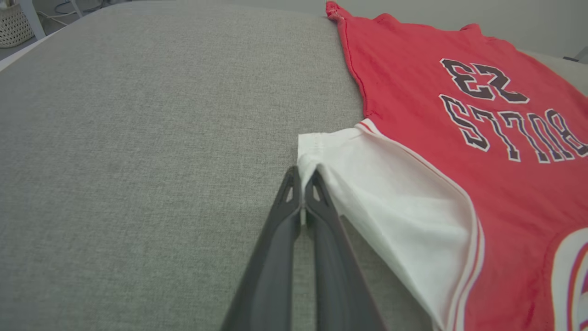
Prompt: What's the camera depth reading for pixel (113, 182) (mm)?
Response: 147 mm

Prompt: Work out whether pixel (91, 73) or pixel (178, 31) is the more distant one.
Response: pixel (178, 31)

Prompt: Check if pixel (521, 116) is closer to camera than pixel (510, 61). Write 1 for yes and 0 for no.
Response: 1

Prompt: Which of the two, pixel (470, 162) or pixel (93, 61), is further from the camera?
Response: pixel (93, 61)

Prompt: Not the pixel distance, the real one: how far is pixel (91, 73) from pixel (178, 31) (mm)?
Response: 110 mm

